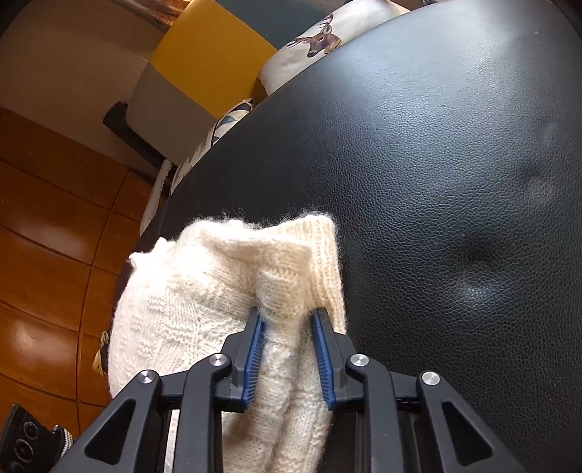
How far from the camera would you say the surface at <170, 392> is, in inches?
The depth is 2 in.
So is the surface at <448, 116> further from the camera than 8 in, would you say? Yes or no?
no
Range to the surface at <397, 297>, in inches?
Estimated at 4 in.
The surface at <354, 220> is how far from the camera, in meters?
Close to 0.13 m.
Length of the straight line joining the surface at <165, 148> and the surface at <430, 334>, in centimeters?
Approximately 125 cm.
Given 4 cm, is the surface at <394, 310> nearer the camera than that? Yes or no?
no
